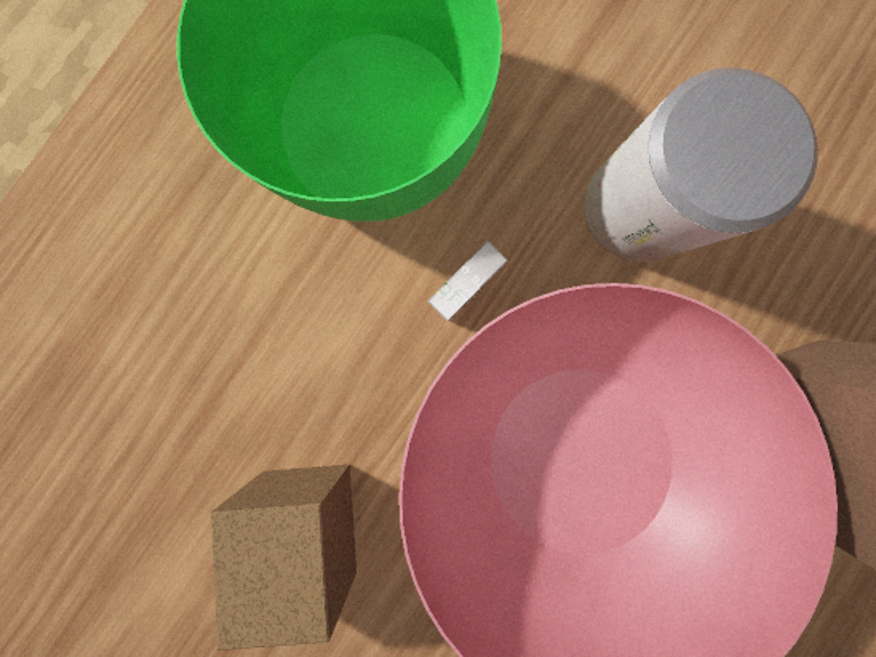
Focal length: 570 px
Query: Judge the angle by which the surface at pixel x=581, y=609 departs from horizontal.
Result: ~43°
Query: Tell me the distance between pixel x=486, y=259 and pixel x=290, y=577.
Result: ~17.3 cm
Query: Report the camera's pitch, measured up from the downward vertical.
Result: ~2°
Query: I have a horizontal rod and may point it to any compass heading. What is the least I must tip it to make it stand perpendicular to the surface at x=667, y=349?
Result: ~41°
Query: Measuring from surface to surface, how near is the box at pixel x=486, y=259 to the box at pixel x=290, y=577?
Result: ~10.2 cm
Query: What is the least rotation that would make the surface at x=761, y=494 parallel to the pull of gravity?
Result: ~32°
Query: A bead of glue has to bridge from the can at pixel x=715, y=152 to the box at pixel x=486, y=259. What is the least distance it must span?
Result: ~5.8 cm
